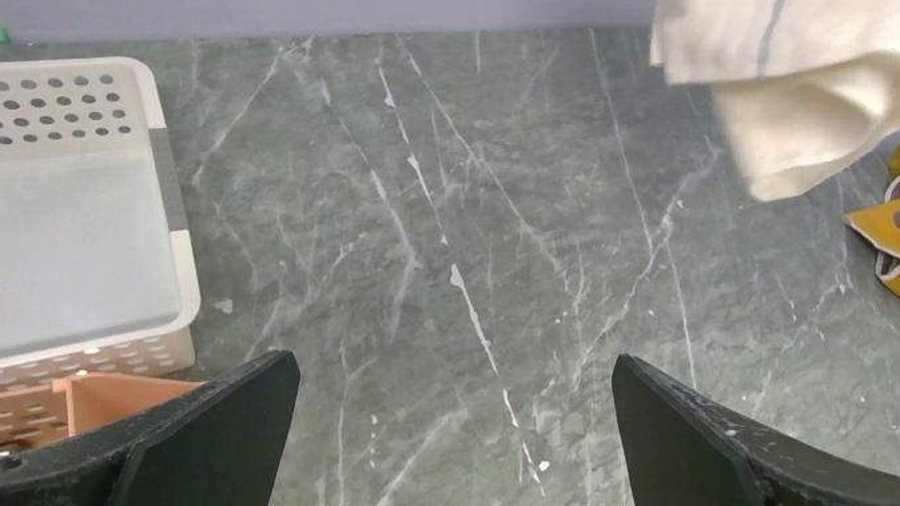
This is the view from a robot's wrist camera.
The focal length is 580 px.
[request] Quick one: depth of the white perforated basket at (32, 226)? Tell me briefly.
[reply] That's 399 mm.
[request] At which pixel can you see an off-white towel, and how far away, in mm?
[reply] (807, 72), 317 mm
